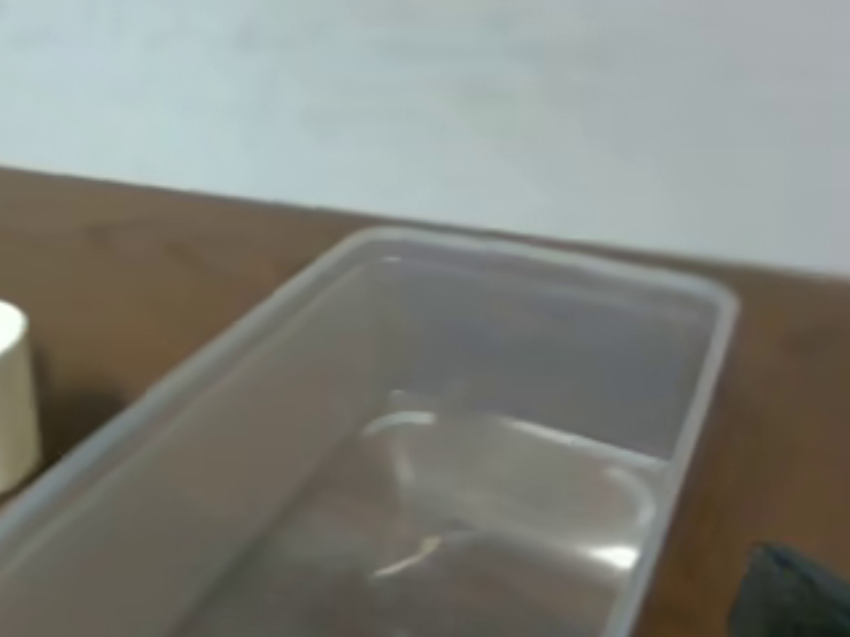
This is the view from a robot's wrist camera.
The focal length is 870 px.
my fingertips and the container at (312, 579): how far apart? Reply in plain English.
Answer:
Straight-line range from the fingertips to the container at (312, 579): 0.289 m.
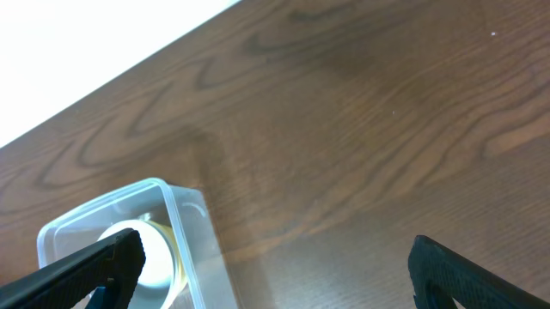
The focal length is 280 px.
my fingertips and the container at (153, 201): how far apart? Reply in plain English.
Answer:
Straight-line range from the fingertips to the container at (153, 201): 0.303 m.
